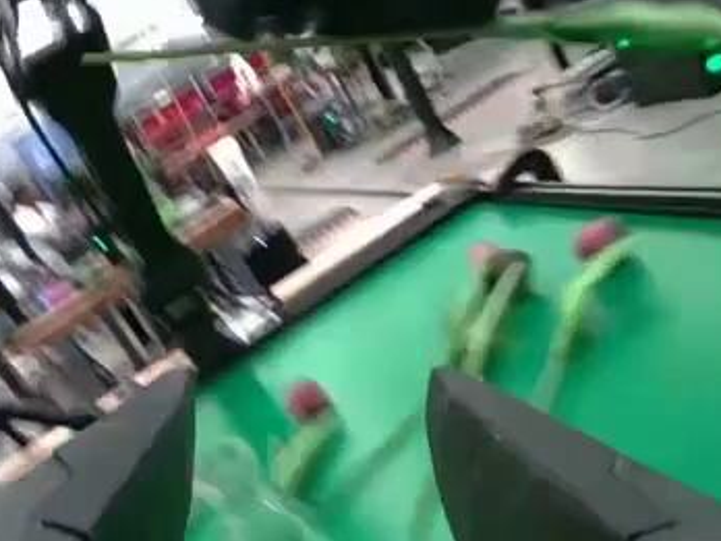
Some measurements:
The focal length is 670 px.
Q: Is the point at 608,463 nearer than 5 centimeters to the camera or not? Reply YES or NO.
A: NO.
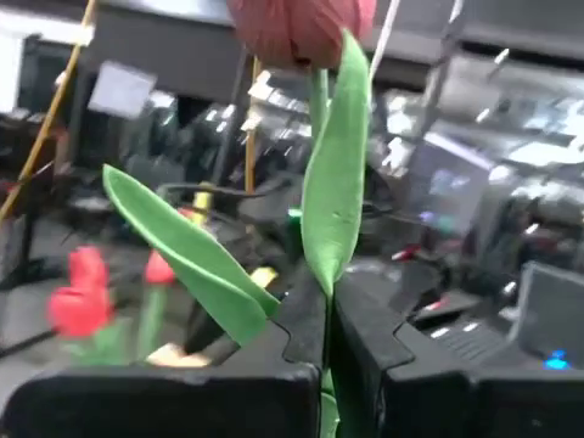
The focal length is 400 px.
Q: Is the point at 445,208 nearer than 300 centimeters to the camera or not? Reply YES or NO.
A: YES.
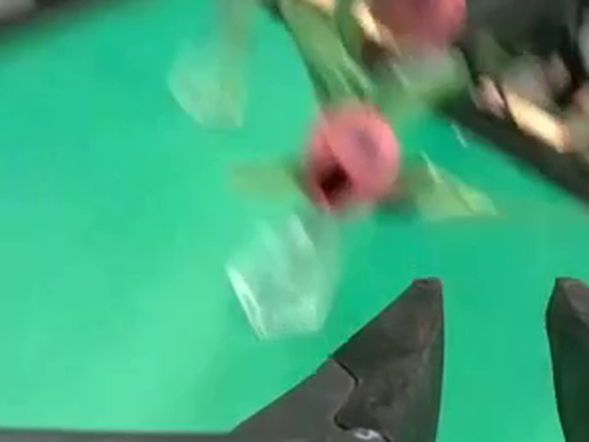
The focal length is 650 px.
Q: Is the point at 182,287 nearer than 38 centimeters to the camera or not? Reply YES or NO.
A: NO.
